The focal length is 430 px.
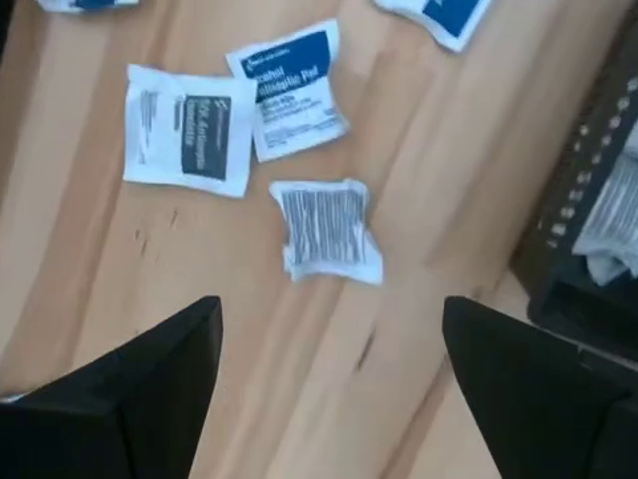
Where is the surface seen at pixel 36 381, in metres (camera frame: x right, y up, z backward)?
(-0.141, -0.071, -0.206)

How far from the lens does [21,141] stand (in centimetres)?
18.7

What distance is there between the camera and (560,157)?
0.654 ft

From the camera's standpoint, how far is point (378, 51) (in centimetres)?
18.8

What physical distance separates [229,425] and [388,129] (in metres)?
0.164

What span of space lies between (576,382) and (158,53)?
0.190 meters

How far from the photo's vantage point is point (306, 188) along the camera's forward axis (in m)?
0.195

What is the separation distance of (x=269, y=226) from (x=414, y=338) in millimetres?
89

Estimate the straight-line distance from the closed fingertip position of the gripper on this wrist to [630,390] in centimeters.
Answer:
6.1

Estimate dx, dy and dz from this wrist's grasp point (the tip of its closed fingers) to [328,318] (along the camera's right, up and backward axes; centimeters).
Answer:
(0.0, -1.8, -9.8)

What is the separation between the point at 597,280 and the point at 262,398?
16.8cm

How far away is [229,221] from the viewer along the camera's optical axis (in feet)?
0.649

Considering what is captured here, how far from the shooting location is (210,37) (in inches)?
7.25

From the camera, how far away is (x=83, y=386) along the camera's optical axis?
0.196ft

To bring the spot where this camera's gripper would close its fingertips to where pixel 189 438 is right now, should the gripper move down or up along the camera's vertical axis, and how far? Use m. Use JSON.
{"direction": "down", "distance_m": 0.019}

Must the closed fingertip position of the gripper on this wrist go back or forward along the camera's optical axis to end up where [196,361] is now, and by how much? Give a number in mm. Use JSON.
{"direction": "back", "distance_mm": 26}

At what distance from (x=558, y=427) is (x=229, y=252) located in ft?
0.510

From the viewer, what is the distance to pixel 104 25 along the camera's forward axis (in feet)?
0.592

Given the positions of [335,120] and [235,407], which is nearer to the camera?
[335,120]

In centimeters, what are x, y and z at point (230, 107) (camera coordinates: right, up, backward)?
(-3.8, 5.7, -18.3)

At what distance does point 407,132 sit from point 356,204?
1.55 inches

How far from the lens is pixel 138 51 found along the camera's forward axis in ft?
0.602

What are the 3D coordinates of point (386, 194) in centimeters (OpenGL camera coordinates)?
(3.0, 2.0, -19.9)
